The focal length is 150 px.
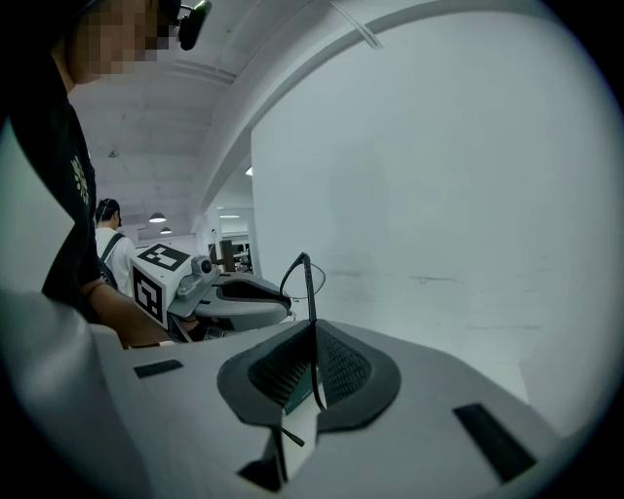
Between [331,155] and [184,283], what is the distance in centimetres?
62.5

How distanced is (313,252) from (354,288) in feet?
0.808

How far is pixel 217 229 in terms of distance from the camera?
3870 mm

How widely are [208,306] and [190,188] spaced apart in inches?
239.85

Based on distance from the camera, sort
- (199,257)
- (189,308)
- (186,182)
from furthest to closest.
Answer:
(186,182)
(199,257)
(189,308)

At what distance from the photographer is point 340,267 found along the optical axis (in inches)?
23.16

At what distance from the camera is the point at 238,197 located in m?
4.146

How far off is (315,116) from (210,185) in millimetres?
2111

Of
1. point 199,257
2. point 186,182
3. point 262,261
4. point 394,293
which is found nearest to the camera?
point 199,257

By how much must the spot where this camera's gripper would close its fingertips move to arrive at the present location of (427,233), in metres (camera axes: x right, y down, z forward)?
(0.342, -0.094, 0.259)

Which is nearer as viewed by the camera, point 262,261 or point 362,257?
point 362,257

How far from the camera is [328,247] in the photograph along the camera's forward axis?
2.031 feet

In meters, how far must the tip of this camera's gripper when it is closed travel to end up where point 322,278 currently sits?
0.568

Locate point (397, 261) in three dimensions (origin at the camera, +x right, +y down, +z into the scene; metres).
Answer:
(0.273, 0.046, 0.437)

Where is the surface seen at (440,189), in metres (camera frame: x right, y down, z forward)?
(0.359, -0.164, 0.322)

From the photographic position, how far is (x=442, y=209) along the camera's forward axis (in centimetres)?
32.8

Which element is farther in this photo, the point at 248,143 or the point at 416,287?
the point at 248,143

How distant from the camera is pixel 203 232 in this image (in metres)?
4.273

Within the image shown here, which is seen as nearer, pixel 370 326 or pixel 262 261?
pixel 370 326

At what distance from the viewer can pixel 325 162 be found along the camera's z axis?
0.569m

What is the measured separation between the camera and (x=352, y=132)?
18.35 inches

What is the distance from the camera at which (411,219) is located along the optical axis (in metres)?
0.391

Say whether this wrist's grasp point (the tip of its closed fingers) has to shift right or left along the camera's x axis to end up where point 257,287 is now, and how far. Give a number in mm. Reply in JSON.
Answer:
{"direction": "left", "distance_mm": 68}

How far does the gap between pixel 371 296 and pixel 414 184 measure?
406 millimetres

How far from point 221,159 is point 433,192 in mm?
1957

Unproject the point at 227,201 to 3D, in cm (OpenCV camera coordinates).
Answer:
(-257.5, -139.7, 397.1)

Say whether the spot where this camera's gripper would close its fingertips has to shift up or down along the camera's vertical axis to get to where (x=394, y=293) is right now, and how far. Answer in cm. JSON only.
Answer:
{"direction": "down", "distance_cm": 10.5}
